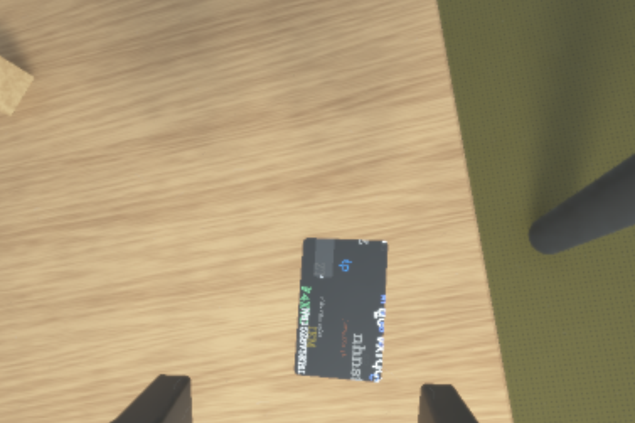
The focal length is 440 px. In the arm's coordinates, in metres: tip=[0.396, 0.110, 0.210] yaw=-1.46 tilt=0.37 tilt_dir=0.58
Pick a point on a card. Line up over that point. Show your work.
Card: pixel (341, 309)
Where the gripper would land: (357, 358)
Error right in the picture: about -0.012 m
Error up in the picture: about 0.030 m
Picture right, in the arm's axes = (cos(yaw), sin(yaw)) = (cos(-1.46), sin(-1.46)) = (0.111, -0.994)
Picture up, in the arm's axes = (-sin(yaw), cos(yaw)) = (0.994, 0.111)
Move = error right * picture right + error up * picture up = -0.012 * (0.111, -0.994) + 0.030 * (0.994, 0.111) = (0.028, 0.015) m
Target = tip + move = (0.396, 0.110) + (0.028, 0.015) = (0.424, 0.125) m
Distance to move = sqrt(0.028^2 + 0.015^2) = 0.032 m
Lined up already (within 0.02 m)? 0.032 >= 0.02, so no
